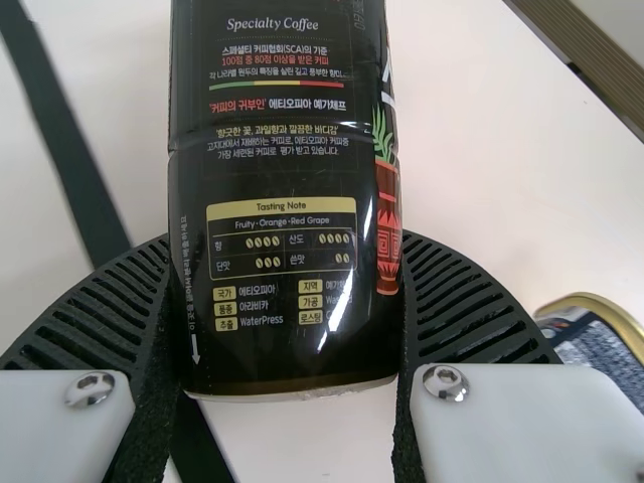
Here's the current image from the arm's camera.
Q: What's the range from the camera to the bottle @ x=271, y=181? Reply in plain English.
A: About 86 mm from the camera.
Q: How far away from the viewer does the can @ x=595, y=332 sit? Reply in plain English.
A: The camera is 141 mm from the can @ x=595, y=332.
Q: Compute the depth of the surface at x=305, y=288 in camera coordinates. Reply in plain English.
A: Around 85 mm.
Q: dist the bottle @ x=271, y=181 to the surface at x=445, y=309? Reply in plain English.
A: Around 48 mm.
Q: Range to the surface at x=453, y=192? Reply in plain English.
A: I'd estimate 226 mm.
